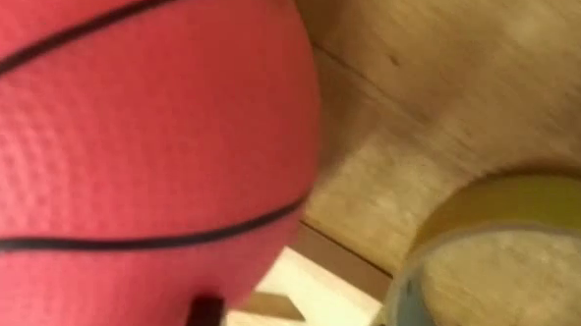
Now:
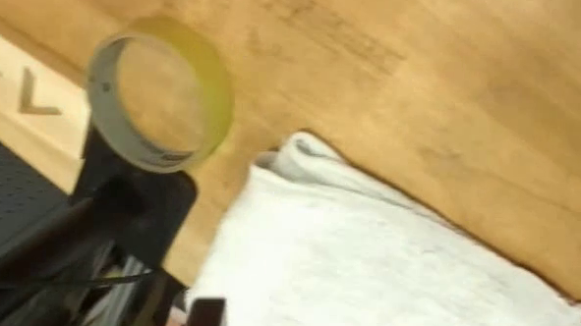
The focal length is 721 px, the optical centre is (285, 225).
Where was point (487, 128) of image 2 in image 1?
out of view
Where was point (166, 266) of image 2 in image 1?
out of view
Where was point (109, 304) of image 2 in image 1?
out of view
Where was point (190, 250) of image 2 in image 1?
out of view
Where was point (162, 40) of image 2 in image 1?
out of view
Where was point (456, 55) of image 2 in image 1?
out of view
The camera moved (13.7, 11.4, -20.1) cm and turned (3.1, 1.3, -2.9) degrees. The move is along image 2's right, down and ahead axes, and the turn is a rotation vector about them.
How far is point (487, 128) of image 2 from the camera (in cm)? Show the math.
Match in image 1: out of view, so can't triangulate
Depth ~ 34.2 cm
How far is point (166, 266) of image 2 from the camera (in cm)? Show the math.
Match in image 1: out of view, so can't triangulate
Depth ~ 48.5 cm
